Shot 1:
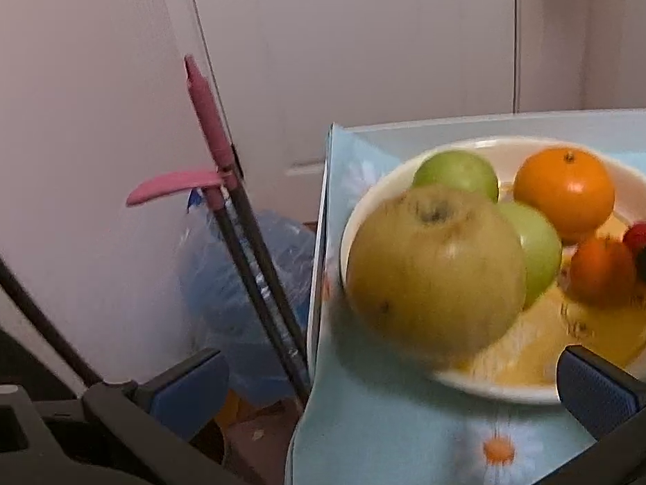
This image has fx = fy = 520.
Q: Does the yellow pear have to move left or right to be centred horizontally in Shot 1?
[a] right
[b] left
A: [b]
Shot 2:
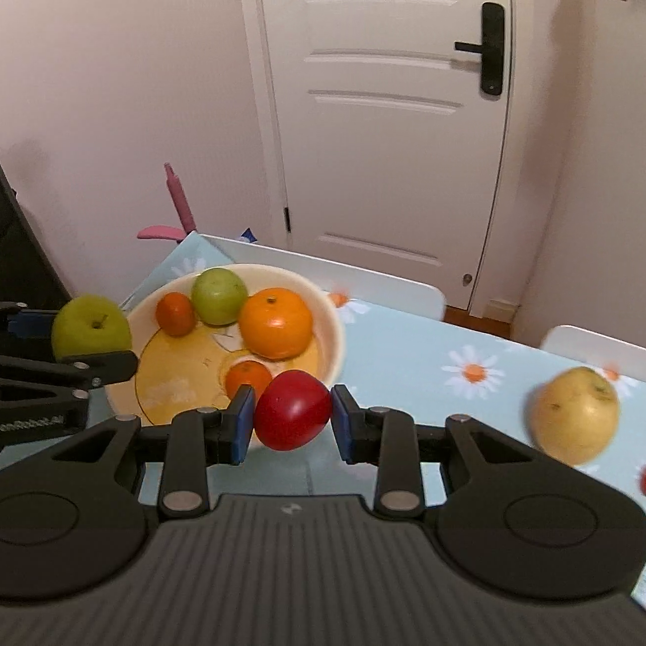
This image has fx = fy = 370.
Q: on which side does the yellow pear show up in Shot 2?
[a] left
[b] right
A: [b]
